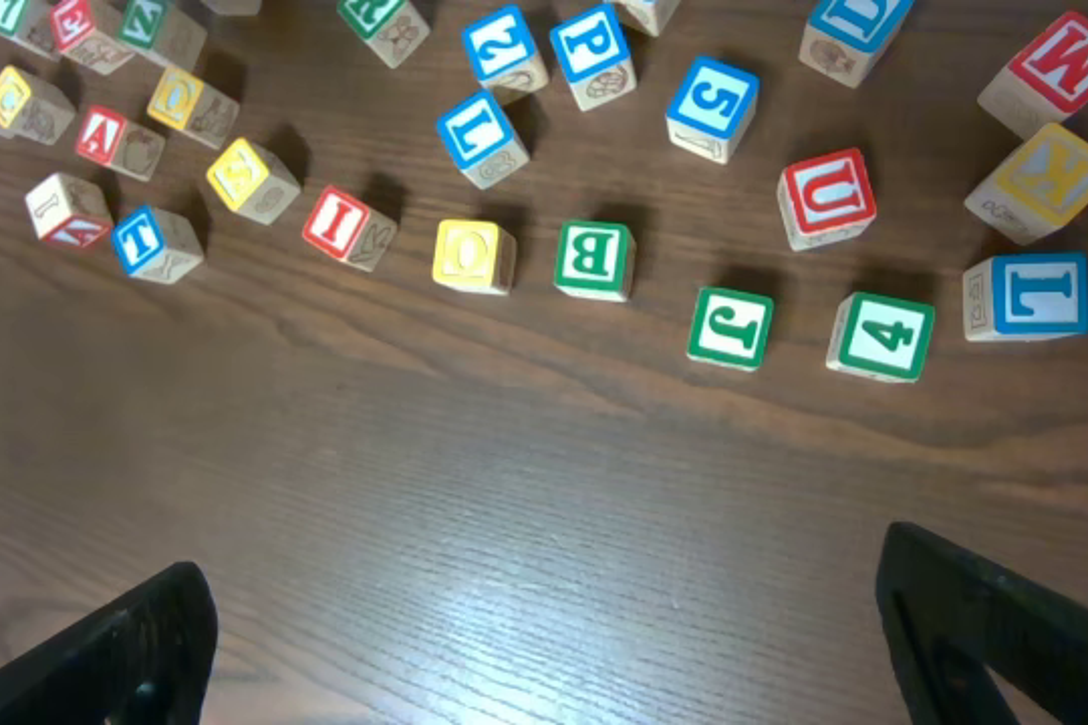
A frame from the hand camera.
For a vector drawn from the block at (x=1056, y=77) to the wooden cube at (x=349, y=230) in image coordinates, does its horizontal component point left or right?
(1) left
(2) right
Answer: (1)
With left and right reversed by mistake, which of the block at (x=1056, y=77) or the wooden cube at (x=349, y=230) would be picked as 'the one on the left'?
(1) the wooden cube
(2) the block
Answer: (2)
